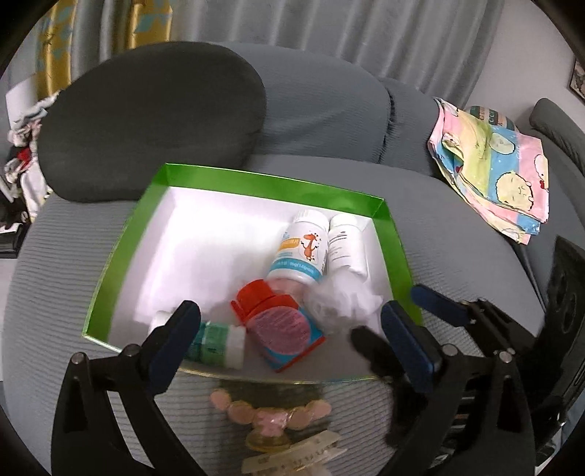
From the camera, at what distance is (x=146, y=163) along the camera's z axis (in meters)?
0.233

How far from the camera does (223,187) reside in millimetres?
249

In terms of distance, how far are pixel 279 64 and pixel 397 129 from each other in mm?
328

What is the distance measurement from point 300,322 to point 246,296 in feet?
0.175

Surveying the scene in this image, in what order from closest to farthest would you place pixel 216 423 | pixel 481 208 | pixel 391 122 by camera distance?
pixel 216 423, pixel 391 122, pixel 481 208

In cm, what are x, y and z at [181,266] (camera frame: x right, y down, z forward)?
(-12.3, 3.0, 22.6)

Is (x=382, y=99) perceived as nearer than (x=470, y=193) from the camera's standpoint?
Yes

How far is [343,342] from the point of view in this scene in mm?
209

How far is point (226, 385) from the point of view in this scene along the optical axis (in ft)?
0.534

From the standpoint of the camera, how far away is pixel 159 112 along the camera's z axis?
0.226 m

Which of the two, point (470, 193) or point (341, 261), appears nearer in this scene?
point (341, 261)

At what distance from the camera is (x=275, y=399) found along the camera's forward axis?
164 millimetres

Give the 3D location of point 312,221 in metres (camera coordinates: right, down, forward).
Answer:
(0.021, -0.020, 0.248)

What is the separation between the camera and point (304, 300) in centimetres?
19.1

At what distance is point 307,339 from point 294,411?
0.206 ft

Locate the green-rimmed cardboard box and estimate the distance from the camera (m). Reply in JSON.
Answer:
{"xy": [255, 179], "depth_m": 0.242}

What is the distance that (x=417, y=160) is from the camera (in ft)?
1.731

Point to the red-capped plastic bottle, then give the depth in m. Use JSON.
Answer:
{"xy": [281, 329], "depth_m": 0.175}

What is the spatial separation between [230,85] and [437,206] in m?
0.486
